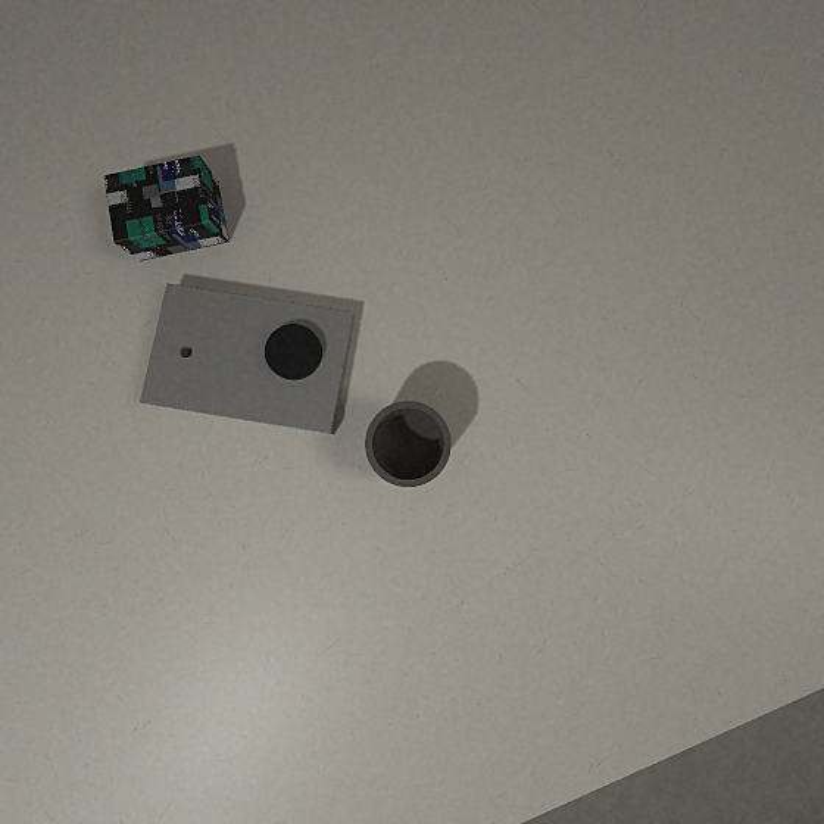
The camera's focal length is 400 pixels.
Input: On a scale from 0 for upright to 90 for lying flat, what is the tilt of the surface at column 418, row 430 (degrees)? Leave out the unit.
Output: 90
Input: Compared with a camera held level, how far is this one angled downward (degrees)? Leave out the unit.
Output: 84
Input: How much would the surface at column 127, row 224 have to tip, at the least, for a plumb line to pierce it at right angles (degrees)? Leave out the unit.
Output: 0
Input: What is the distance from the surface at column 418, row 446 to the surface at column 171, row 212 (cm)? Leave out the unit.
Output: 26
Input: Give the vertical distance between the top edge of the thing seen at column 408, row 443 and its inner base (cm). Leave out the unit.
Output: 3
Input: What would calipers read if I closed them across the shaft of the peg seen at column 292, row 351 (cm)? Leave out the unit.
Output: 4
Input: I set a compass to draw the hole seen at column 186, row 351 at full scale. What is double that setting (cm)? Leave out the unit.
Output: 1
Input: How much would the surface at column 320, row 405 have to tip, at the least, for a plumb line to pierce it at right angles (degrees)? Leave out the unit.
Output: 0
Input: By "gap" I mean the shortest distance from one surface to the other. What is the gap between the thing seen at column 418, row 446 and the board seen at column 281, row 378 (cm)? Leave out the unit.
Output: 3
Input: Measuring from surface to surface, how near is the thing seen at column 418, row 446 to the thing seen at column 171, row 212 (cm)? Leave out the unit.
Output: 20
